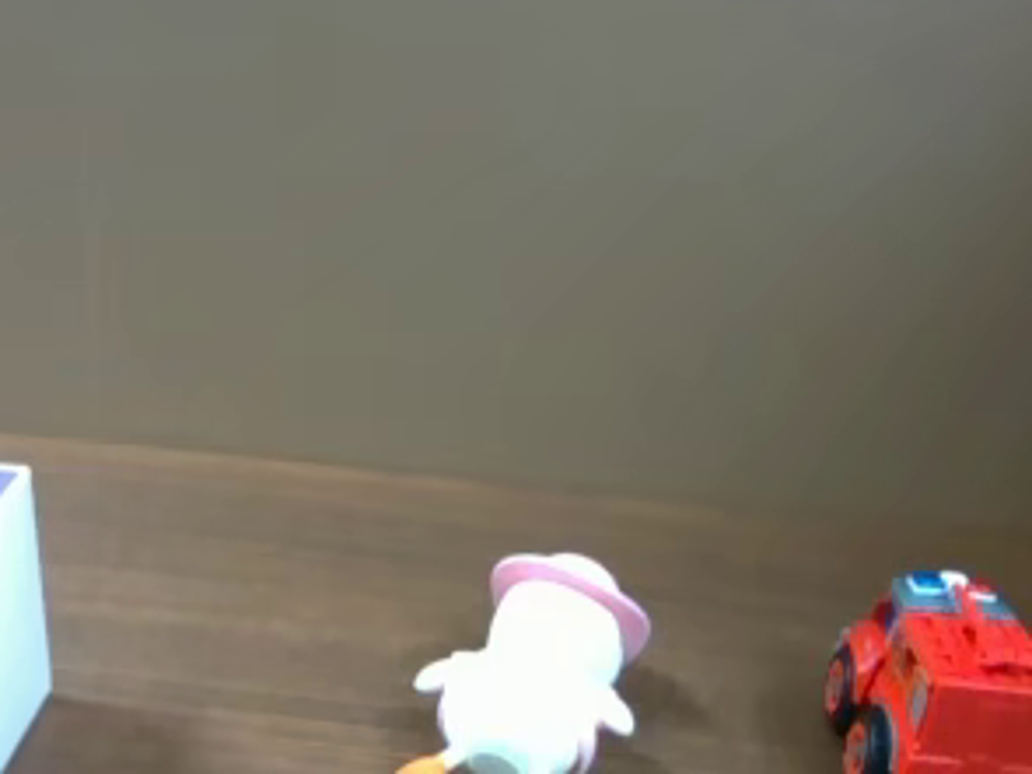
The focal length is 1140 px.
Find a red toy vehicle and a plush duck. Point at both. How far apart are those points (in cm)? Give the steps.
Red toy vehicle: at (946, 695), depth ~ 35.8 cm
Plush duck: at (526, 691), depth ~ 38.0 cm
Offset in the image plane ~ 13.2 cm
Depth offset = 38.0 - 35.8 = 2.2 cm
Total distance = sqrt(offset in the image plane**2 + depth offset**2) = sqrt(13.2**2 + 2.2**2) = 13.4 cm
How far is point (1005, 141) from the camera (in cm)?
54.3
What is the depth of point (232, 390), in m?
0.616
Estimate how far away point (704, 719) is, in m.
0.438
